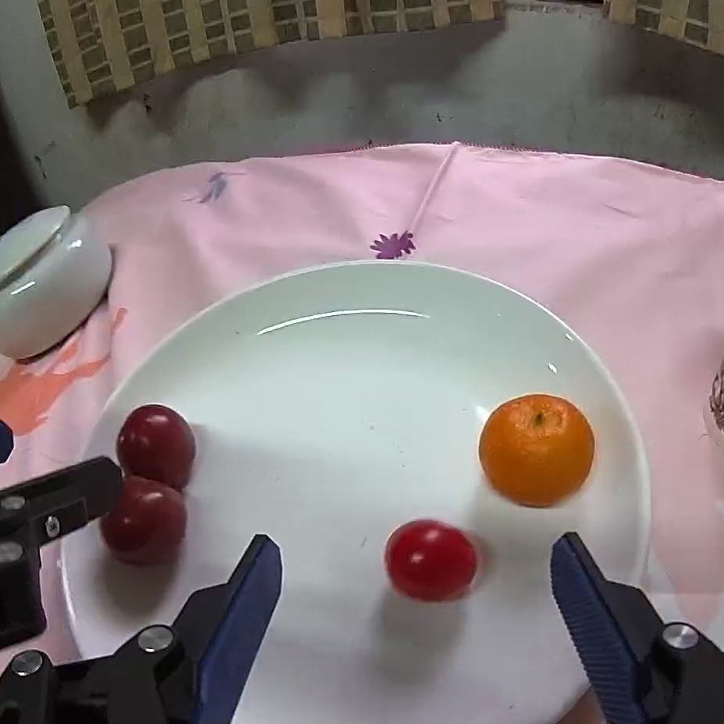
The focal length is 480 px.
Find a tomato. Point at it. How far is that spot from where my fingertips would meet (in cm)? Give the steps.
Where the fingertips would meet: pixel (423, 551), depth: about 12.9 cm
Tomato: pixel (430, 559), depth: about 15.5 cm
Ahead = object depth - fingertip depth = 15.5 - 12.9 = 2.6 cm
Right of the fingertips: about 0.2 cm
Down from the fingertips: about 1.0 cm
Straight-line distance = sqrt(ahead^2 + right^2 + down^2) = sqrt(2.6^2 + 0.2^2 + 1.0^2) = 2.8 cm
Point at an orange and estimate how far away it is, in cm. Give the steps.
Pixel: (535, 448)
Opposite edges: (478, 450), (594, 450)
Span in pixels = 594 - 478 = 116 px
Real span: about 4.5 cm
Distance = focal length * real span / span in pixels = 480 * 4.5 / 116 = 18.6 cm
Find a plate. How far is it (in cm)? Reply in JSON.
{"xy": [348, 347], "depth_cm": 24.9}
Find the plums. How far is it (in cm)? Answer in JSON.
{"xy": [155, 445], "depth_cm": 19.1}
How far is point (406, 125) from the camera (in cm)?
77.2
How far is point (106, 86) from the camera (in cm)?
66.5
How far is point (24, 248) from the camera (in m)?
0.256
